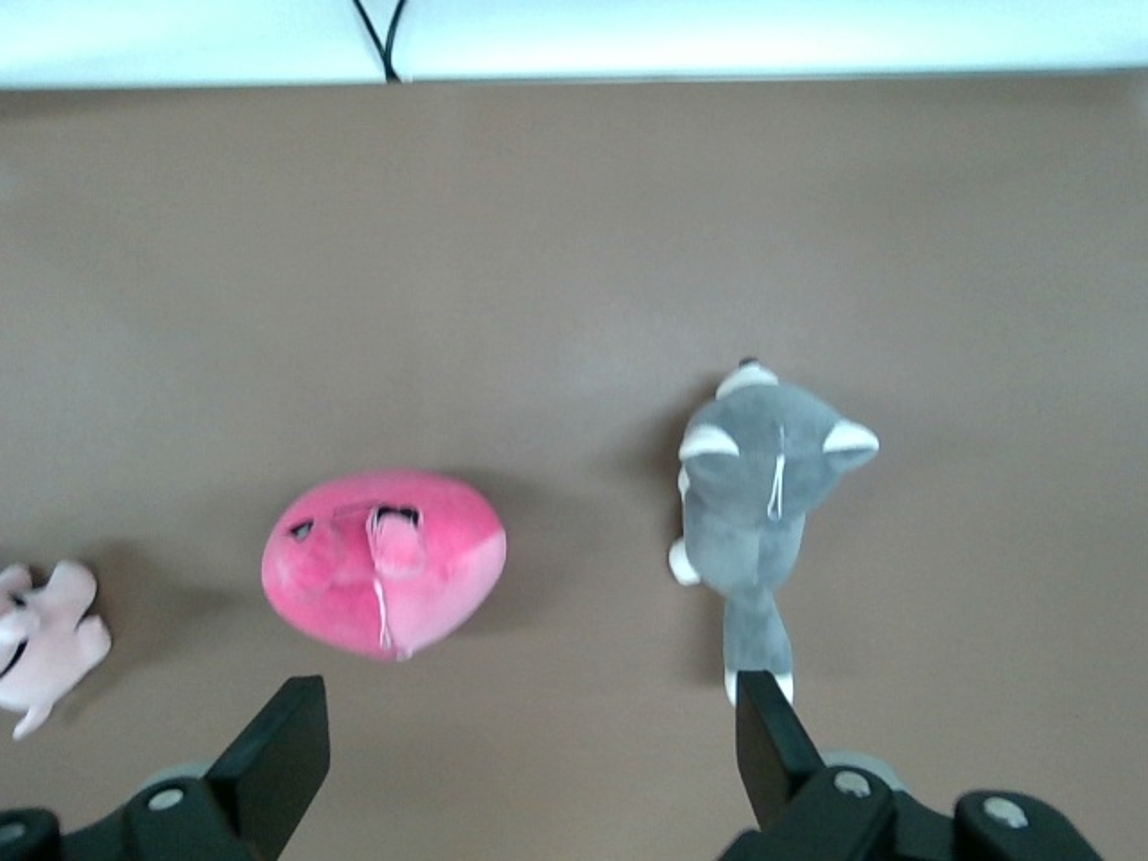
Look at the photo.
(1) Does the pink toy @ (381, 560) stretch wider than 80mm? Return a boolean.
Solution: True
